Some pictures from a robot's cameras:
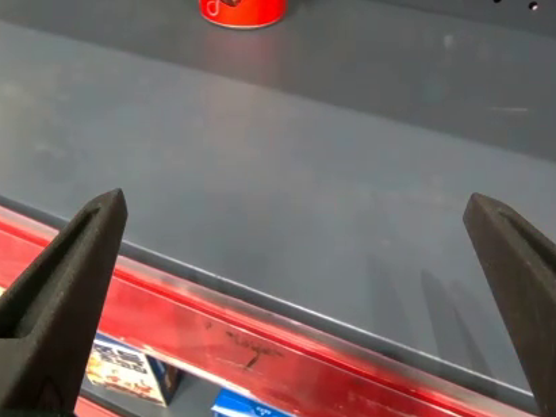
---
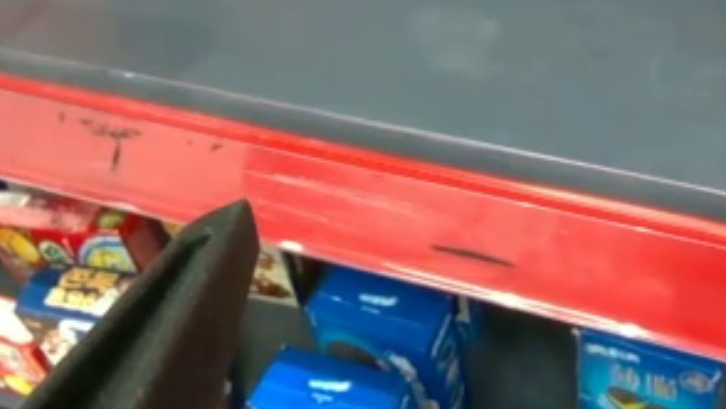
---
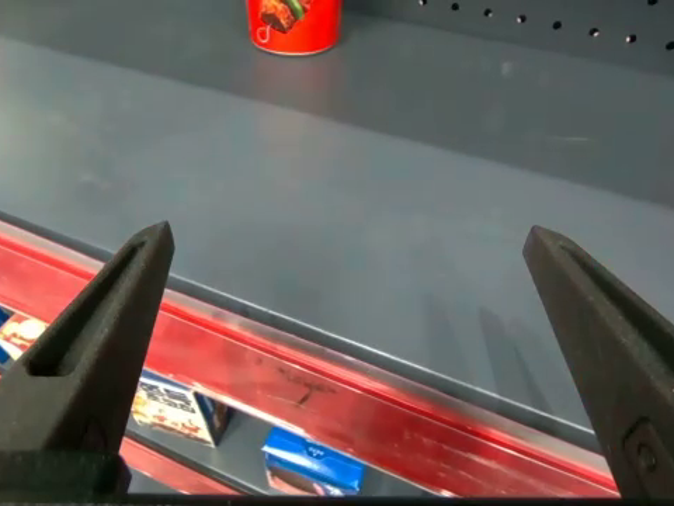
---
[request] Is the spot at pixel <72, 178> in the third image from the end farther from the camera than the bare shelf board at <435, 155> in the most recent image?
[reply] No.
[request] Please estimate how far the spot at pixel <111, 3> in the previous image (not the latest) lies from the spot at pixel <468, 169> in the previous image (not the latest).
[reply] 16.4 centimetres.
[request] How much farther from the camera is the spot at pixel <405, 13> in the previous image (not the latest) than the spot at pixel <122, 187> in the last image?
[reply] 8.1 centimetres.
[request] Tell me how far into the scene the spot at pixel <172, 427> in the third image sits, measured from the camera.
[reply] 49.7 centimetres.
